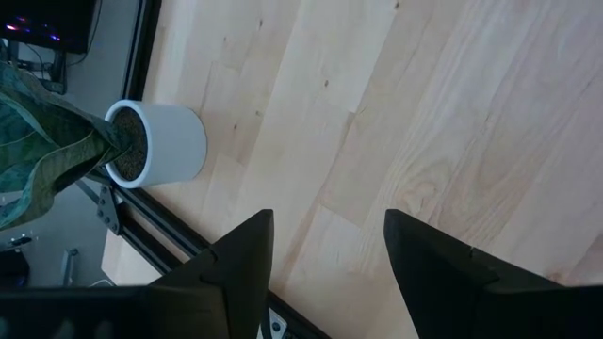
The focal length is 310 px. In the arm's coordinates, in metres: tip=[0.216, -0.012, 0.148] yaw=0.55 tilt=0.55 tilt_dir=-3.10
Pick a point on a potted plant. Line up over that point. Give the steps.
Potted plant: at (59, 141)
Spot straight below the gripper: (410, 179)
Offset right in the picture ≈ -0.248 m
Offset up in the picture ≈ 0.032 m
Picture right, in the arm's axes = (cos(yaw), sin(yaw)) = (cos(0.55), sin(0.55)) = (0.853, 0.523)
Picture up, in the arm's axes = (-sin(yaw), cos(yaw)) = (-0.523, 0.853)
Move = offset right * picture right + offset up * picture up = -0.248 * (0.853, 0.523) + 0.032 * (-0.523, 0.853) = (-0.228, -0.102) m
Target = tip + move = (0.216, -0.012) + (-0.228, -0.102) = (-0.012, -0.114) m
Length of the move = sqrt((-0.228)^2 + (-0.102)^2) = 0.250 m
Lined up to begin with (within 0.02 m)? 0.250 >= 0.02, so no
